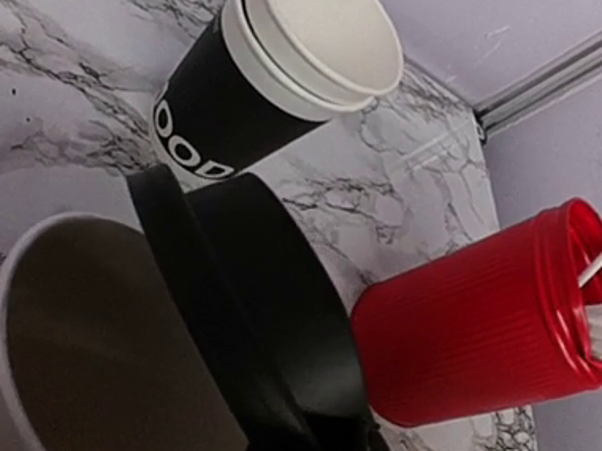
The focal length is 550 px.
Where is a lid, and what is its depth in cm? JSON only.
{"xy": [254, 390], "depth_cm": 7.7}
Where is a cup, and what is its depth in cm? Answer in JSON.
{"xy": [300, 49], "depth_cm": 21.0}
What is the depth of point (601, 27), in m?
0.56
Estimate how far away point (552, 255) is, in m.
0.25
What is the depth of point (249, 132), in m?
0.26
